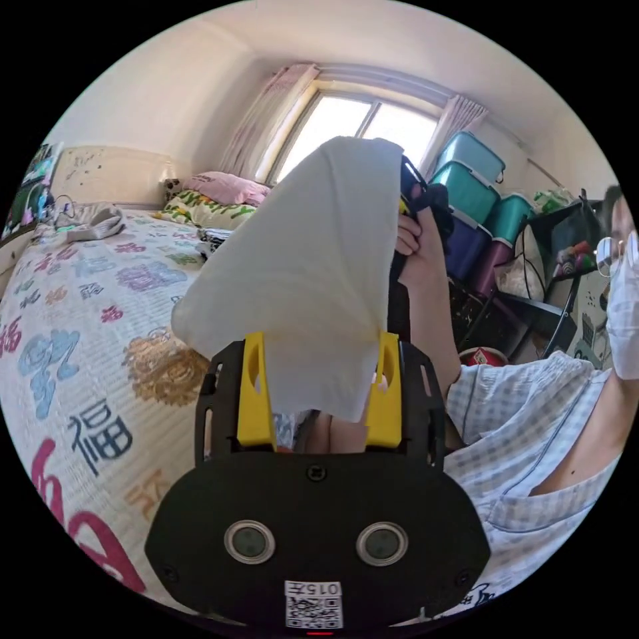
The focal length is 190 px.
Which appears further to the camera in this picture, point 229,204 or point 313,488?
point 229,204

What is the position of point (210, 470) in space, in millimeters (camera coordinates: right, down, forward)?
(-36, 46, 42)

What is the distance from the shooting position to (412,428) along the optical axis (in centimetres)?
6.2

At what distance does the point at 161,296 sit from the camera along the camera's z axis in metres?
0.288

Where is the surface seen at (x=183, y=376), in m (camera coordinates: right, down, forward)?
(-0.173, 0.063, 0.189)

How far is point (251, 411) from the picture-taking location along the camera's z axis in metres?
0.069

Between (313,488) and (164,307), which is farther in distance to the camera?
(164,307)

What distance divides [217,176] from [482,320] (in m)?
2.199

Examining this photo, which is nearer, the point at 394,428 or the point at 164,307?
the point at 394,428

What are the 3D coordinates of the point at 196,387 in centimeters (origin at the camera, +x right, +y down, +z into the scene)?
(-15.2, 7.4, 18.7)

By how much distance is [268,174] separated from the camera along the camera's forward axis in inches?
63.94

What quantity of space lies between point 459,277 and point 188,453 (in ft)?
3.978

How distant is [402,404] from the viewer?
7.2 centimetres

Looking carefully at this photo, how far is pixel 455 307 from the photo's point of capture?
2.824 feet

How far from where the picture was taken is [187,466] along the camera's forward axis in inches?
4.41

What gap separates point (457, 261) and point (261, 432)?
3.770 feet

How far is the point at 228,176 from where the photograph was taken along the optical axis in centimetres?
118.9

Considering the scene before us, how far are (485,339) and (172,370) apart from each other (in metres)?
1.188

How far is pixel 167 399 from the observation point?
154 mm

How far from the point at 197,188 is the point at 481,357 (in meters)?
2.270

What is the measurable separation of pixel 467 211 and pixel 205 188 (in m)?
1.895

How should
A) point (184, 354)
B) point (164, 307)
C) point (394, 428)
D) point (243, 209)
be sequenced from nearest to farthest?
point (394, 428) → point (184, 354) → point (164, 307) → point (243, 209)

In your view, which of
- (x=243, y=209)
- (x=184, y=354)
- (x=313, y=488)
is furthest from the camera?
(x=243, y=209)
